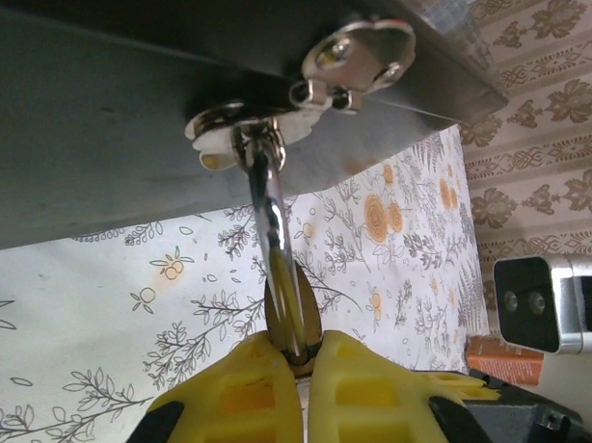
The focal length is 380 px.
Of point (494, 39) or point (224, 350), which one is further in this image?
point (494, 39)

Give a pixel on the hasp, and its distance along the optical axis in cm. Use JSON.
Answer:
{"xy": [339, 69], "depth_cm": 5.3}

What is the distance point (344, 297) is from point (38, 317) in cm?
17.5

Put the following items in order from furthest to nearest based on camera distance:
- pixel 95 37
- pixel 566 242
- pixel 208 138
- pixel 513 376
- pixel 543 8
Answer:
pixel 543 8 → pixel 566 242 → pixel 513 376 → pixel 208 138 → pixel 95 37

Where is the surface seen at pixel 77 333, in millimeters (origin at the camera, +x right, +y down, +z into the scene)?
(-69, 35, 118)

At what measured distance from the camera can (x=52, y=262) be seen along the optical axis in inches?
4.55

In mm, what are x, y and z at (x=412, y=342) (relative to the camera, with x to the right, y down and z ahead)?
(100, 104, 321)

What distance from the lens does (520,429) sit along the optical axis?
13.0 cm

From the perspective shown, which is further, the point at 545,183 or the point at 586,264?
the point at 545,183

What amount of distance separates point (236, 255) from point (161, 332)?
0.050 metres

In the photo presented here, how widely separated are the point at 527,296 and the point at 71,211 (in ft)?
0.591

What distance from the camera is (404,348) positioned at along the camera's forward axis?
1.008 feet

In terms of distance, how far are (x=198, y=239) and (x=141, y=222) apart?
0.029m

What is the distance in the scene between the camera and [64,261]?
118 mm

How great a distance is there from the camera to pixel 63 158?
0.063m

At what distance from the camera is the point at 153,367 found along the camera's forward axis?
13.6 centimetres

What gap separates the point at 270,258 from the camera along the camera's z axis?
2.78 inches

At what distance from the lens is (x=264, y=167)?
0.065 m
